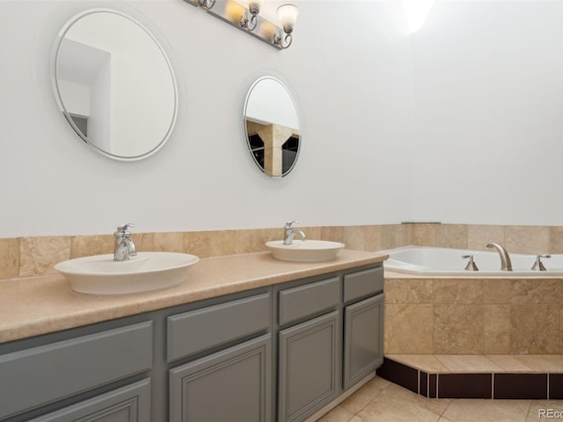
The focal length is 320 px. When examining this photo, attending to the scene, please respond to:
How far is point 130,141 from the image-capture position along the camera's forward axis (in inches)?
57.6

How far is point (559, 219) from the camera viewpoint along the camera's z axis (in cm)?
276

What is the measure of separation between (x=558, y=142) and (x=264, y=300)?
9.98 feet

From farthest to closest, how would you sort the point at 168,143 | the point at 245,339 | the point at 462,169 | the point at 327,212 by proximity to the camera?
the point at 462,169 > the point at 327,212 > the point at 168,143 > the point at 245,339

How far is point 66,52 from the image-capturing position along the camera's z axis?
1299 mm

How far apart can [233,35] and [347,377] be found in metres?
2.05

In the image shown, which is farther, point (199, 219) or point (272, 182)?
point (272, 182)

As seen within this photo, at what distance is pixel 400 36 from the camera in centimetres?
332

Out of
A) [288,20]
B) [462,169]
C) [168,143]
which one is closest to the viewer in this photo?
[168,143]

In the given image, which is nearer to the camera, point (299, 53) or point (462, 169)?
point (299, 53)

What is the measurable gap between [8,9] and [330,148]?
1.97 m

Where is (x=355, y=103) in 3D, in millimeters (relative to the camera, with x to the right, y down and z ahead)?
(646, -940, 2803)

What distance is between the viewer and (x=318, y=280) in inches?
62.8

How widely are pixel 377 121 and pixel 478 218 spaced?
1.36m

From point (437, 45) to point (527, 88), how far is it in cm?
96

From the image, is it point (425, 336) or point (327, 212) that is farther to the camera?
point (327, 212)

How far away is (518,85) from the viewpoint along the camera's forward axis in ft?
9.58

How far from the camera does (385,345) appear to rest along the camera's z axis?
209 cm

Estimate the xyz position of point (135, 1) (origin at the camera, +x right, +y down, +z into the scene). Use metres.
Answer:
(-0.67, -0.97, 1.49)

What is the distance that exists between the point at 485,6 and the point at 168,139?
3.31 metres

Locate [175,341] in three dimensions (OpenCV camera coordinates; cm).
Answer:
(-34, 42, 104)

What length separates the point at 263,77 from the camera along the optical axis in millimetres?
2037

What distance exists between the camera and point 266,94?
80.8 inches
